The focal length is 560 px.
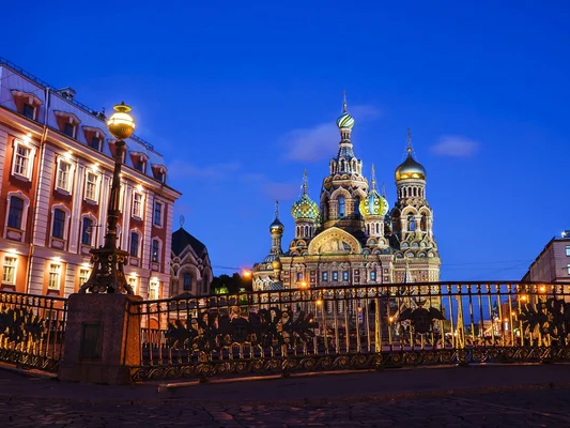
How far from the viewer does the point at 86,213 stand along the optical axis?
32.0 m

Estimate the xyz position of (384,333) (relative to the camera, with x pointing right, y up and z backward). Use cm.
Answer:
(903, -1083, -5075)

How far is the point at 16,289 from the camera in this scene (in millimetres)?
26539

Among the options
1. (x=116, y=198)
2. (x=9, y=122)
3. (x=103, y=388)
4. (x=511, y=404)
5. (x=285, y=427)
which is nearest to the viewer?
(x=285, y=427)

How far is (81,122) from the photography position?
107ft

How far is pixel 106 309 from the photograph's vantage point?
33.0ft

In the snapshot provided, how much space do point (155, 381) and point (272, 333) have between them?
2329mm

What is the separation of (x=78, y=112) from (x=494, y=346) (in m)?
28.4

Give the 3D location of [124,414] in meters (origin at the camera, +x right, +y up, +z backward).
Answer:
(-1.96, -2.45, -6.81)

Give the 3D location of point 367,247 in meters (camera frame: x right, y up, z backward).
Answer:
(11.70, -4.79, -79.46)

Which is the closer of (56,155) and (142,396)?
(142,396)

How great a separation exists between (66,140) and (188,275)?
45295 millimetres

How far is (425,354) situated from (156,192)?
99.8 feet

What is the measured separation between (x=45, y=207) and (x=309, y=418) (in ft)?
85.2

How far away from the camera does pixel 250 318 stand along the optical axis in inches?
424

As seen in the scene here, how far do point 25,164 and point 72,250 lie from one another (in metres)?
5.45

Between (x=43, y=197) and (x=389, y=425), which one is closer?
(x=389, y=425)

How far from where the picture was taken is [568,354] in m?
11.2

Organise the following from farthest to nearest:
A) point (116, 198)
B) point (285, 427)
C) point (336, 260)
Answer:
point (336, 260) → point (116, 198) → point (285, 427)

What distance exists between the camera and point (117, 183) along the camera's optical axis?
11.0m

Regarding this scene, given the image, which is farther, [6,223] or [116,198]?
[6,223]

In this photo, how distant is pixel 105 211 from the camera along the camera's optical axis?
33.6 metres

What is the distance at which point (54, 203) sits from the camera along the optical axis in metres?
29.5
